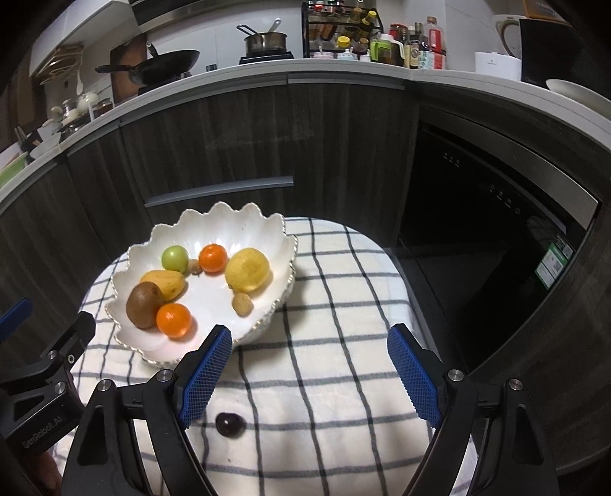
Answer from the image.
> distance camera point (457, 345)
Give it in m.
0.533 meters
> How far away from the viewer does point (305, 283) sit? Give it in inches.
13.3 inches
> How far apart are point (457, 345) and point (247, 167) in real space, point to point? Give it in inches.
32.9 inches
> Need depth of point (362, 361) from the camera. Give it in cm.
24.8 centimeters
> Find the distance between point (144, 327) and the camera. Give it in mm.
248 millimeters
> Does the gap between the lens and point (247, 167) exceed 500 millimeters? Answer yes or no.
Yes
